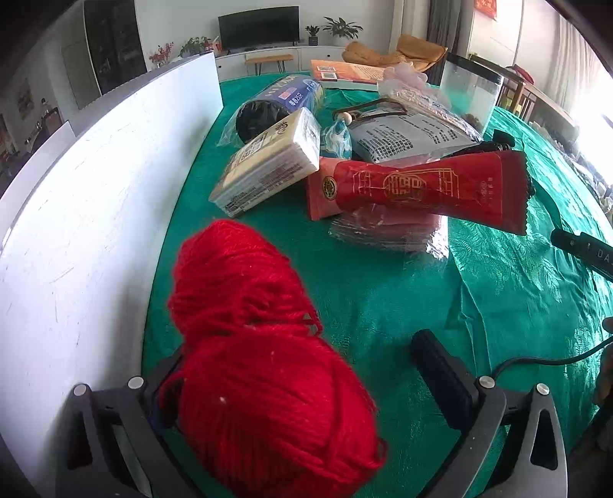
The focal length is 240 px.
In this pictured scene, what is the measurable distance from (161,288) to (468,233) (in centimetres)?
21.7

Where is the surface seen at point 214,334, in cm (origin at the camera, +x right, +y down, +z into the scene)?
(-3.5, 2.6, 7.9)

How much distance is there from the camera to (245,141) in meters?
0.193

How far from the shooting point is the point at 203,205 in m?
0.163

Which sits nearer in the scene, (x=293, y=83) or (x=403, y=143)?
(x=403, y=143)

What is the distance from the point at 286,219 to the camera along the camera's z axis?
153 mm

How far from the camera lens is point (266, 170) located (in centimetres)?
12.2

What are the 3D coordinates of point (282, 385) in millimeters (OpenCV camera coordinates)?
(-8, 35, 61)

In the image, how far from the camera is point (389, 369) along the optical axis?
102mm

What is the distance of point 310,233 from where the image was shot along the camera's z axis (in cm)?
14.7

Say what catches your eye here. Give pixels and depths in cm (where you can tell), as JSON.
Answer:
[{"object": "blue roll pack", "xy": [284, 100], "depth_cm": 16.1}, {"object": "red yarn skein", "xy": [261, 353]}, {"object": "tissue pack", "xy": [272, 161], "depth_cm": 11.7}, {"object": "red packet", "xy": [432, 188], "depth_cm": 10.0}, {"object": "green-clothed bench", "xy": [497, 307], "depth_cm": 11.6}, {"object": "white board", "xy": [96, 192]}]

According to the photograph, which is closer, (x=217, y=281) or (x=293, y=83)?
(x=217, y=281)

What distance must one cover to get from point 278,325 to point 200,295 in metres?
0.033

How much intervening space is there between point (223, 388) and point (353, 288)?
0.281ft

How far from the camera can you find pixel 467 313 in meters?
0.115

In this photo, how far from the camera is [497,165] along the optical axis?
82 millimetres

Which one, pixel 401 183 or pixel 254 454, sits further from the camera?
pixel 401 183

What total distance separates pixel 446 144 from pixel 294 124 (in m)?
0.107
